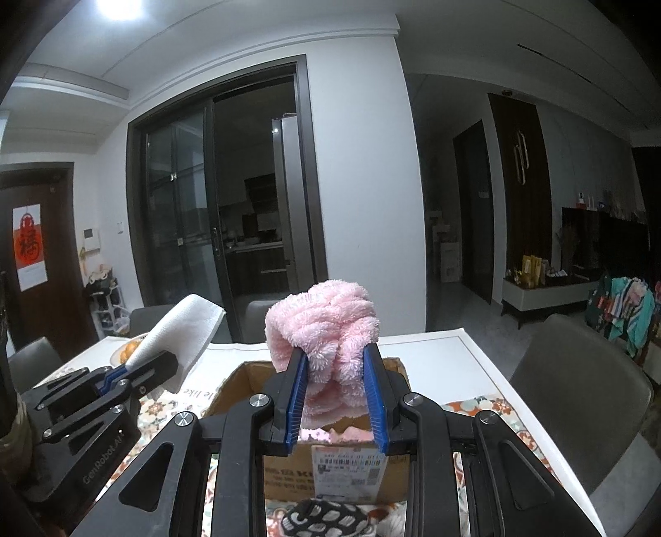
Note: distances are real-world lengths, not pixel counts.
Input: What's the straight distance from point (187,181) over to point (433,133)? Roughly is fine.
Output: Straight line: 322 centimeters.
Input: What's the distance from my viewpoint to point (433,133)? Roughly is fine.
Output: Approximately 300 centimeters.
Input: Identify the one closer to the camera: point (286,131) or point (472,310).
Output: The nearer one is point (286,131).
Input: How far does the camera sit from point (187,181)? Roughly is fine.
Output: Its depth is about 151 centimeters.
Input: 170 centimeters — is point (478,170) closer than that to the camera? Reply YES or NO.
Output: NO
